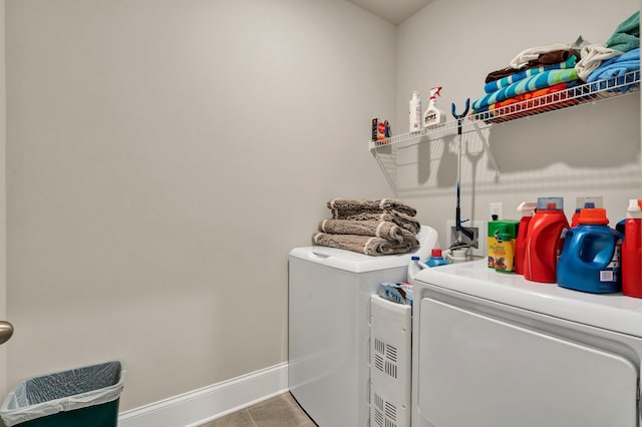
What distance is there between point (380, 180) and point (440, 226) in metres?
0.53

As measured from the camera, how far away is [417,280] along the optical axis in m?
1.06

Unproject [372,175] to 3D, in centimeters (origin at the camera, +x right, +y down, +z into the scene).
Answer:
(37, -27, 219)

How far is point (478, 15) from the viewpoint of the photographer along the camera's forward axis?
171 centimetres

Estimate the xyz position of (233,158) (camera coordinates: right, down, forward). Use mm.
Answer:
(-468, -292, 1643)

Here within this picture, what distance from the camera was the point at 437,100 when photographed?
1936mm

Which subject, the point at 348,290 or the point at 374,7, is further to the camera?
the point at 374,7

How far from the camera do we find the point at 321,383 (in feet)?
4.85

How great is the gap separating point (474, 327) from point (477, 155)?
1.15 m

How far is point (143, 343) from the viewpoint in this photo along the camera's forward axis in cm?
142

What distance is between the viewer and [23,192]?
119 cm

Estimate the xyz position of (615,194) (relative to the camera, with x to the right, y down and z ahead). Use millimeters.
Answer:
(1174, -74, 1228)

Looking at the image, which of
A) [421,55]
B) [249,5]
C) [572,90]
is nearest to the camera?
[572,90]

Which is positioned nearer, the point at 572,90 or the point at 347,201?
the point at 572,90

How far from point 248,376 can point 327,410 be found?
1.65 ft

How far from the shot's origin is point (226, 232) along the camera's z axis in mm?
1629

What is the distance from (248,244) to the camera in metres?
1.70

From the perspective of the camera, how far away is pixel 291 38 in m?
1.82

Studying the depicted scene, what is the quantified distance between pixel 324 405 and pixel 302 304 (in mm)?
481

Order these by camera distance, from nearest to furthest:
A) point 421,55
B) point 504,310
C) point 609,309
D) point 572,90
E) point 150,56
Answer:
1. point 609,309
2. point 504,310
3. point 572,90
4. point 150,56
5. point 421,55

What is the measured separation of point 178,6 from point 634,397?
2072 mm

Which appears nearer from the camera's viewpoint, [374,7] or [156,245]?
[156,245]

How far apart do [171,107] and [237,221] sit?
0.64 metres
